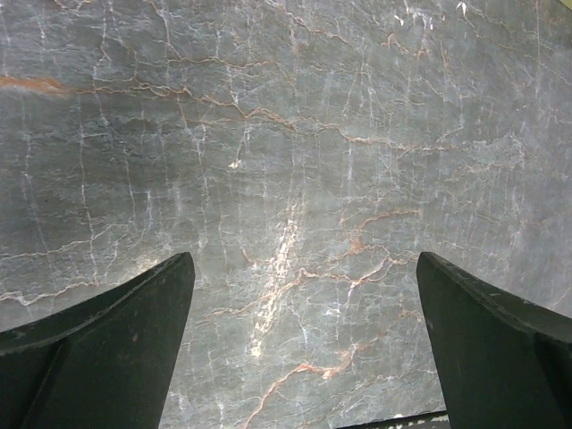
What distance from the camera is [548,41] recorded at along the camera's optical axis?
36.1 centimetres

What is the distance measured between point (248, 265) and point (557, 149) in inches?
15.50

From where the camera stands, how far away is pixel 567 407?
0.202ft

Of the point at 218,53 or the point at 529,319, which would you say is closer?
the point at 529,319

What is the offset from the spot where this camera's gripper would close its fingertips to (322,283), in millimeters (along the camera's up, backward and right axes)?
(-26, -102, 16)

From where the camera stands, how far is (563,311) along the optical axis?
1.675 feet

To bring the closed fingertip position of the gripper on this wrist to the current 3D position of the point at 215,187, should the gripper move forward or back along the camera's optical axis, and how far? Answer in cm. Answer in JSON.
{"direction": "forward", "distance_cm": 5.1}

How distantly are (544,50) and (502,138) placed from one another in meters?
0.11

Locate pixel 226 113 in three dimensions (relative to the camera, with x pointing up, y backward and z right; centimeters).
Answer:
(5.1, -19.6, -3.0)

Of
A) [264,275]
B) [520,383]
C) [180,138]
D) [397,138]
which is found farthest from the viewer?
[397,138]

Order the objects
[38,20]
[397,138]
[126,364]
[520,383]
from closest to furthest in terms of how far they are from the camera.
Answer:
1. [520,383]
2. [126,364]
3. [38,20]
4. [397,138]

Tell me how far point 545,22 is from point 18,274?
455 mm

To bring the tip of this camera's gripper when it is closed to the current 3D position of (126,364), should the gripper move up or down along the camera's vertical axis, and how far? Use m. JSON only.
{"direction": "down", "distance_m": 0.018}

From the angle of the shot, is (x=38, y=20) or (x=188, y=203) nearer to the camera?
(x=38, y=20)

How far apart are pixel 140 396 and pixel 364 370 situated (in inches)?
8.73

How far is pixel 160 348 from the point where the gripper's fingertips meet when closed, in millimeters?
58

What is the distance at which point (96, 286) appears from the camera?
0.580 feet

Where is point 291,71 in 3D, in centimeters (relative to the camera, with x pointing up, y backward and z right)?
(7.8, -21.2, 0.3)

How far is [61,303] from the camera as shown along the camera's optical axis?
170 mm

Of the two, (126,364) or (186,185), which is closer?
(126,364)

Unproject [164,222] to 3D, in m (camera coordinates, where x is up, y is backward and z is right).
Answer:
(-0.004, -0.189, -0.058)

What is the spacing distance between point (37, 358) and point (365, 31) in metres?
0.24

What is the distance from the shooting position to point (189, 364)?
8.22 inches

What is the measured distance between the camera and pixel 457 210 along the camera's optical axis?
0.32 m

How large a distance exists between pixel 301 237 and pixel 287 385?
0.323 feet

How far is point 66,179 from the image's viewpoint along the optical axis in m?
0.16

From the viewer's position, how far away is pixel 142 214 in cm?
18.2
